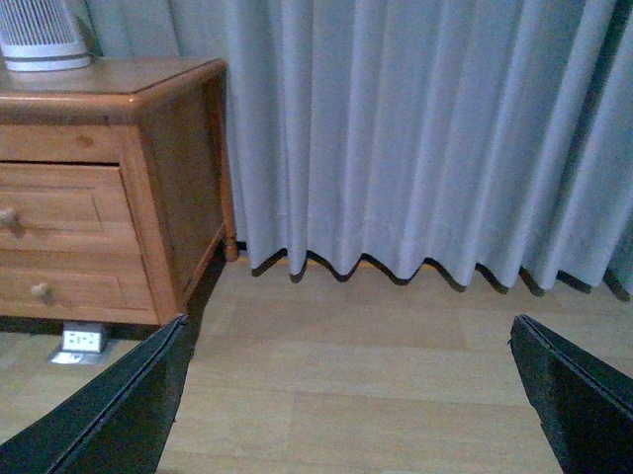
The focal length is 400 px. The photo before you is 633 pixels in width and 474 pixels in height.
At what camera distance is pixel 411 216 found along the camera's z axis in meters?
0.881

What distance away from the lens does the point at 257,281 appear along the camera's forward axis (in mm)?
979

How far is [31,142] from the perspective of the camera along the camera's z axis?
543mm

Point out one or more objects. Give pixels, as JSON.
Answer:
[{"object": "nightstand", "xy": [109, 90]}]

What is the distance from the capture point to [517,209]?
0.853m

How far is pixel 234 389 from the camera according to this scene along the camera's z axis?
28.22 inches

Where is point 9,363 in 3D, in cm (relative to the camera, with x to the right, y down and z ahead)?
(-59.4, 23.7, 75.4)

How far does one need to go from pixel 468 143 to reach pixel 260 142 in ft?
1.412

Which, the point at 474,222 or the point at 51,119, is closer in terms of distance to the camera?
the point at 51,119

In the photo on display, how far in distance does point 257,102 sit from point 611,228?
77.3cm

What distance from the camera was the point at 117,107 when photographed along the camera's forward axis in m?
0.495

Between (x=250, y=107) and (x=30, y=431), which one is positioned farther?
(x=250, y=107)

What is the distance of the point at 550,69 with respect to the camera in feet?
2.391

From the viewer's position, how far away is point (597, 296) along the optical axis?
36.70 inches

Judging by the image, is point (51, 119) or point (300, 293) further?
point (300, 293)

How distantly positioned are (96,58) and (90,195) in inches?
15.56

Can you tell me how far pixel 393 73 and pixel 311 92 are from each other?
0.528ft

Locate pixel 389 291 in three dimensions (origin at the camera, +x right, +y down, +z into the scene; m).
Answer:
(0.174, 0.121, 0.948)
